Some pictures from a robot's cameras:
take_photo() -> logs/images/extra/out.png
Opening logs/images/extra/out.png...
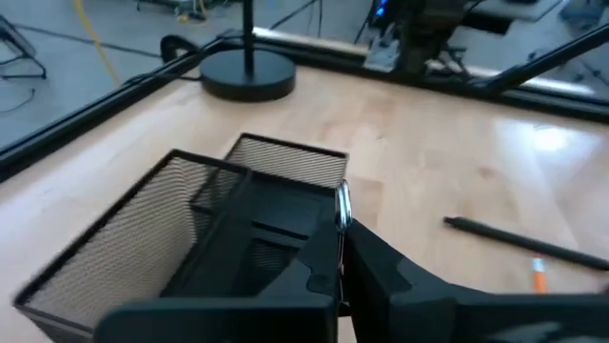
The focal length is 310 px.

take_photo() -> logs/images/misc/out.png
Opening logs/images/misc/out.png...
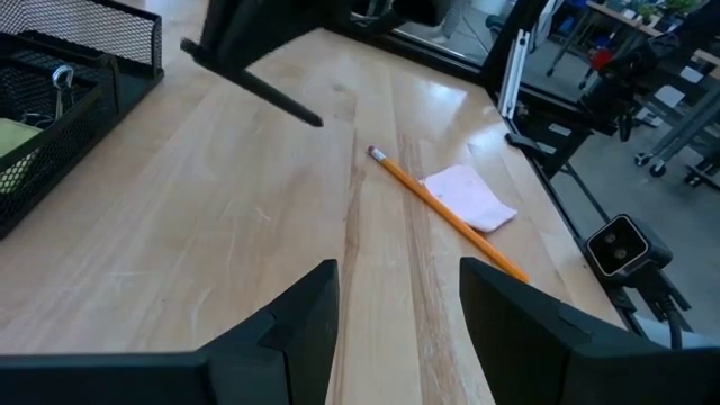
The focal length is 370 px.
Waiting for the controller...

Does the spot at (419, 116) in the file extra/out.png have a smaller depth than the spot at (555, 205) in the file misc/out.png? No
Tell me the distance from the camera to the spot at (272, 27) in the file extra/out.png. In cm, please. 339.9 centimetres
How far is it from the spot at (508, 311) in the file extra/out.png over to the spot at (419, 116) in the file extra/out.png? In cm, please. 45.1 centimetres
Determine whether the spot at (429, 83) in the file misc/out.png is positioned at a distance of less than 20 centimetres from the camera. No
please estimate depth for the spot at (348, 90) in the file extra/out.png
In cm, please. 50.0 centimetres
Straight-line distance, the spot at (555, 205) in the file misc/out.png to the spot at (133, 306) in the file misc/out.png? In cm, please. 38.7 centimetres
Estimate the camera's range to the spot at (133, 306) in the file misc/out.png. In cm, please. 16.8 centimetres
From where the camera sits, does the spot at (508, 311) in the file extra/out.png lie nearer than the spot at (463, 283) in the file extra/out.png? Yes
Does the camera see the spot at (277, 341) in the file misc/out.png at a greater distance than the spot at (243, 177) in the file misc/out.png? No
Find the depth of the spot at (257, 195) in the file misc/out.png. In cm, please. 24.9 centimetres
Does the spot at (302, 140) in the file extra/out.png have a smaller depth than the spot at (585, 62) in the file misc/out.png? Yes
